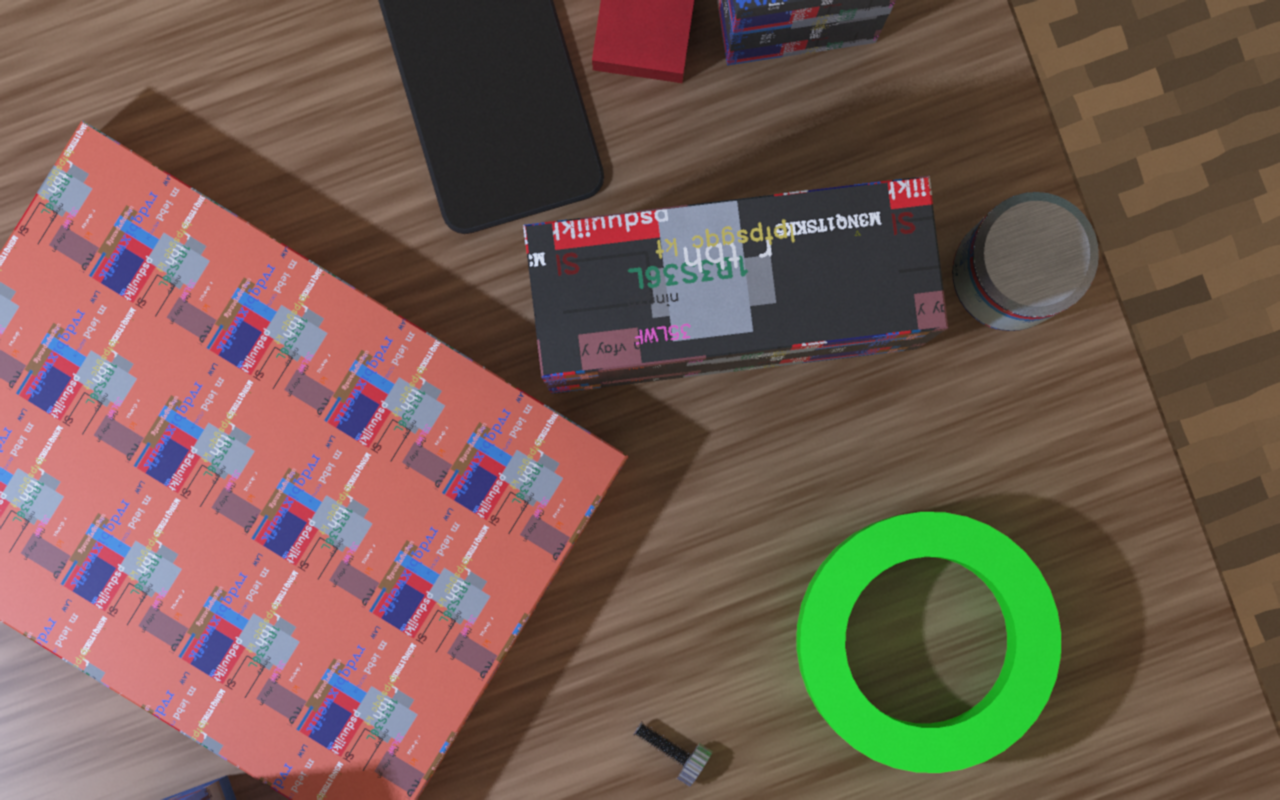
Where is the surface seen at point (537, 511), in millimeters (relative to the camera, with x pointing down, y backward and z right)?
(49, -1896, -45)

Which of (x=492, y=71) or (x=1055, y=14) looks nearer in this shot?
(x=492, y=71)

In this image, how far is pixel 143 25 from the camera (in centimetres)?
195.9

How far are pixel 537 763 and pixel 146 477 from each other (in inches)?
8.72

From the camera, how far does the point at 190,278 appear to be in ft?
6.23

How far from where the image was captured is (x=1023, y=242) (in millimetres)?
1822

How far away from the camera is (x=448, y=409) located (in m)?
1.90

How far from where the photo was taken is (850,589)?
1903 millimetres

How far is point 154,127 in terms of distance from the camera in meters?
1.96

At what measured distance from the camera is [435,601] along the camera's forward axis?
1895 millimetres

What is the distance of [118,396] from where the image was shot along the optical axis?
189.7 centimetres

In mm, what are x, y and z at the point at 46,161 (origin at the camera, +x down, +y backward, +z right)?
(-109, -1957, -270)

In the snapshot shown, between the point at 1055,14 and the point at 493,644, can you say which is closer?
the point at 493,644

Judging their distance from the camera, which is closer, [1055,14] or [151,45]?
[151,45]

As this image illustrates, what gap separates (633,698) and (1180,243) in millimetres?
1032
